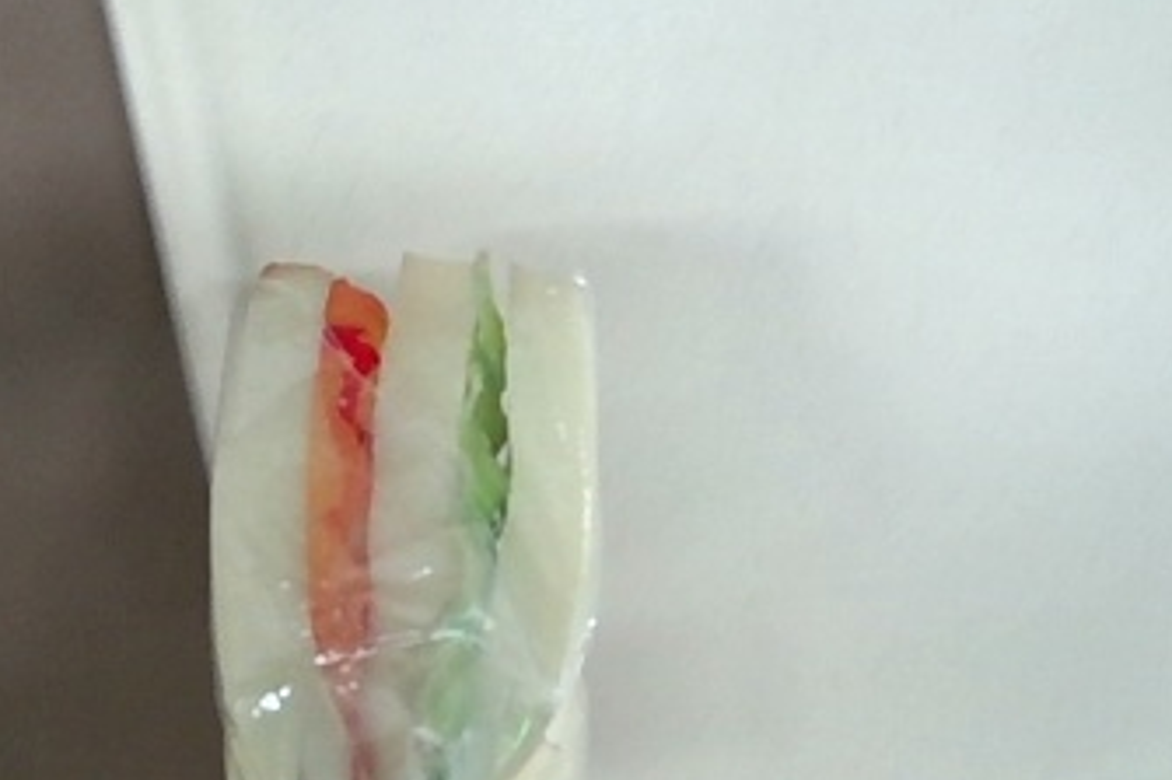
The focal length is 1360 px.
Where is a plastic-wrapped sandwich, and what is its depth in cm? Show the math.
Position in the image: (407, 449)
Edge pixels: (230, 761), (579, 763)
Span in pixels = √((579 - 230)² + (763 - 761)²) = 349 px
Real span ≈ 3.9 cm
Distance = focal length · real span / span in pixels = 1360 · 3.9 / 349 = 15.2 cm
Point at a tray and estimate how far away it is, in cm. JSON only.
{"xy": [1082, 75], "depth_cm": 24.4}
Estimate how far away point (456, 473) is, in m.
0.152
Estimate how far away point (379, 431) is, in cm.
15.5
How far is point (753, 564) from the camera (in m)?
0.267
